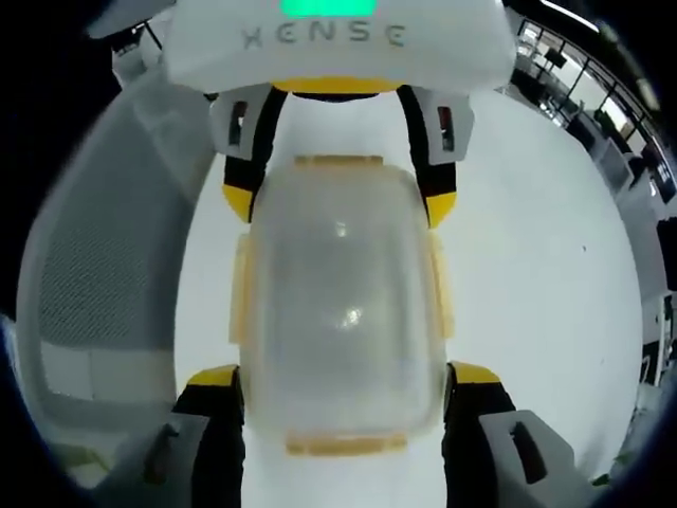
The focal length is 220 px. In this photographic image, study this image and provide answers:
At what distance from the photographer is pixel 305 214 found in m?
0.130

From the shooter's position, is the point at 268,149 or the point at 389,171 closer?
the point at 268,149

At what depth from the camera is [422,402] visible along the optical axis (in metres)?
0.100

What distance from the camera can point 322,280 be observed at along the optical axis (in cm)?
11.9

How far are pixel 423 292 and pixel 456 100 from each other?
4.09 inches

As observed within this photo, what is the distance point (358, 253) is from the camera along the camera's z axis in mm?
123

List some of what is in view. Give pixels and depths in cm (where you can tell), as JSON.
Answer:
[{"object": "chair", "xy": [95, 275]}, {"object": "container", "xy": [339, 307], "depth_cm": 11.6}]

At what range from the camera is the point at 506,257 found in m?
0.203

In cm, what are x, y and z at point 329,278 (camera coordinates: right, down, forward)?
(-0.7, 1.0, 12.0)

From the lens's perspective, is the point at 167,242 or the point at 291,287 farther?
the point at 167,242

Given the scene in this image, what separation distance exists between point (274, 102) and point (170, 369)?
26.4 centimetres

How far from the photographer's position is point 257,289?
0.116m

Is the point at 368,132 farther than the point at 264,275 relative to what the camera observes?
Yes

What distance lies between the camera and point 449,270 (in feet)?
0.642

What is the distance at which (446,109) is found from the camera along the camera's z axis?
7.9cm

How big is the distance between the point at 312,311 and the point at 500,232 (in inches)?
9.14

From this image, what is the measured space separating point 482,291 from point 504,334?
0.173 ft

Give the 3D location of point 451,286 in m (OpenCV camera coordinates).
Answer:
(0.101, 0.024, 0.190)
